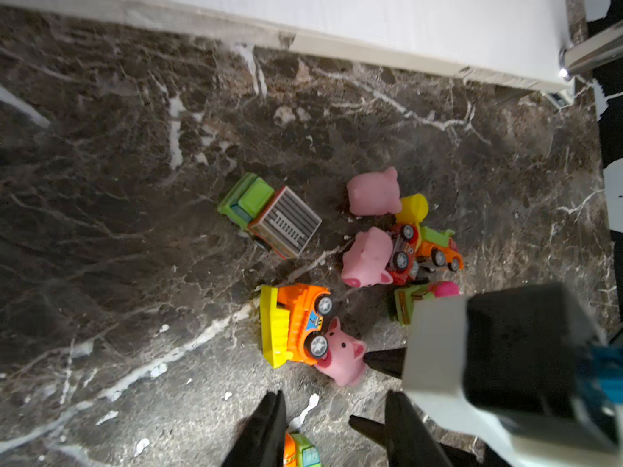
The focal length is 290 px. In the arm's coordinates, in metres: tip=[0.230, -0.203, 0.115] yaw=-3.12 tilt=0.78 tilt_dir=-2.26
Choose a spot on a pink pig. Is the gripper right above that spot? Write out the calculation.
Pink pig: pixel (373, 189)
Going straight down, the gripper lands at: (249, 341)
Error right in the picture: about 0.079 m
Error up in the picture: about 0.096 m
Picture right, in the arm's axes = (cos(yaw), sin(yaw)) = (cos(-3.12), sin(-3.12)) = (-1.000, -0.022)
Picture up, in the arm's axes = (-sin(yaw), cos(yaw)) = (0.022, -1.000)
Move = error right * picture right + error up * picture up = 0.079 * (-1.000, -0.022) + 0.096 * (0.022, -1.000) = (-0.077, -0.098) m
New position = tip + move = (0.230, -0.203) + (-0.077, -0.098) = (0.153, -0.301) m
Distance to move = sqrt((-0.077)^2 + (-0.098)^2) = 0.125 m
Lined up (within 0.02 m)? 0.125 >= 0.02, so no
